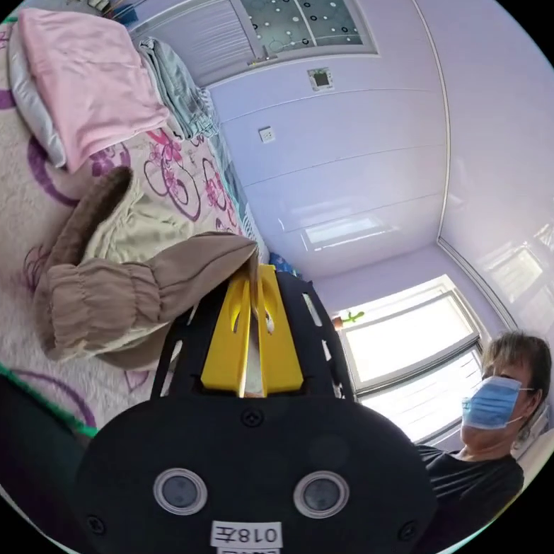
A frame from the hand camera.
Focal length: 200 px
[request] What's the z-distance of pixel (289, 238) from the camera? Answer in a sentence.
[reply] Pixel (289, 238) sits 186.5cm from the camera.
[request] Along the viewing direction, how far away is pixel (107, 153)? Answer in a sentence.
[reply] From where the picture was taken, pixel (107, 153) is about 19.8cm away.
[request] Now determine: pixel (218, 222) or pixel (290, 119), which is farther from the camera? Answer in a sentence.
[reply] Of pixel (218, 222) and pixel (290, 119), the more remote from the camera is pixel (290, 119).
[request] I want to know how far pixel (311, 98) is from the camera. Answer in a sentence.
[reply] The camera is separated from pixel (311, 98) by 106.8cm.
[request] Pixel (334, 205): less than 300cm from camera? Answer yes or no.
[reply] yes
